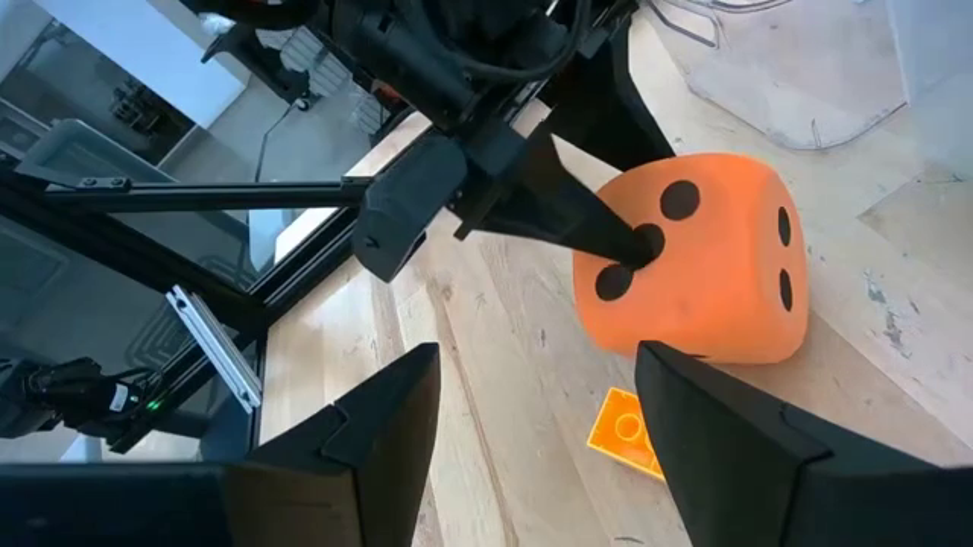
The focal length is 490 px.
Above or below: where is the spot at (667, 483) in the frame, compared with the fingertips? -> Below.
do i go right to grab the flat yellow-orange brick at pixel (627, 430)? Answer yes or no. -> Yes.
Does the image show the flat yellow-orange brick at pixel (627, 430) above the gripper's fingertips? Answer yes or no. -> No.
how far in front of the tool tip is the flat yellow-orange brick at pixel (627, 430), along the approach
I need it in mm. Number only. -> 101
